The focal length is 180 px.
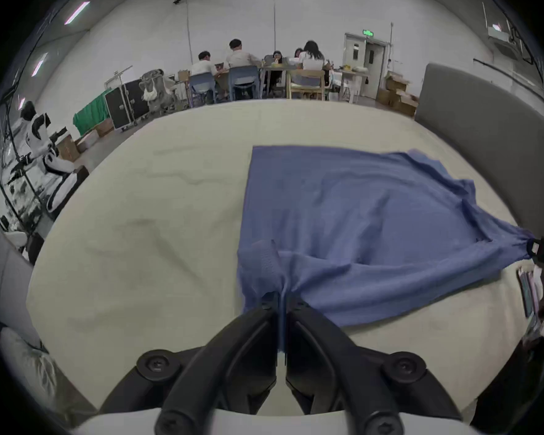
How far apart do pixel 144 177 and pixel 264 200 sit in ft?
1.236

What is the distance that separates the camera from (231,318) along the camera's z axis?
0.183 m

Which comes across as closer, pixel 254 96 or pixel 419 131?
pixel 419 131

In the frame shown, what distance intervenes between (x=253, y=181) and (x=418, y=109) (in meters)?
1.380

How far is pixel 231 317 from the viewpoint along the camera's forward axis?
0.184 metres

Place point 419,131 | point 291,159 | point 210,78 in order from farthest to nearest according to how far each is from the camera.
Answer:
point 210,78
point 419,131
point 291,159

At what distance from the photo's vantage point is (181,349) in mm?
153

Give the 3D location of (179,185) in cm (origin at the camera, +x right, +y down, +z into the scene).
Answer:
(-21.3, -7.3, 36.4)

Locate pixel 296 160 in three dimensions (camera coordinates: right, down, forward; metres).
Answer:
(0.056, -0.133, 0.393)

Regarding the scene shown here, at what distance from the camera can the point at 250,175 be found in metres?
0.363

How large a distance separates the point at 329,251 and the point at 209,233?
0.184 metres

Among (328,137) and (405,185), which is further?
(328,137)

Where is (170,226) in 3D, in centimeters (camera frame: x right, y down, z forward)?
(-18.5, 1.6, 28.4)

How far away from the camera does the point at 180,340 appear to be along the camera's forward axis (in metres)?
0.161

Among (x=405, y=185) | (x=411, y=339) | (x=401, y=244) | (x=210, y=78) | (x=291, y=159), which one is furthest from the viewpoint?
(x=210, y=78)

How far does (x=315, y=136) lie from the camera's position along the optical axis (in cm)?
51.2

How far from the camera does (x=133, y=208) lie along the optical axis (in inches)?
12.85

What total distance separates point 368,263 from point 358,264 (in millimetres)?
21

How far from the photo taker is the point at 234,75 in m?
2.062

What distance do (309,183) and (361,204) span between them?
0.104 meters

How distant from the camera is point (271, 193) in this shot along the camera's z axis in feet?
1.048

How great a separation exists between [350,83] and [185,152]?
3.199 metres

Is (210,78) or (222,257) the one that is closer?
(222,257)
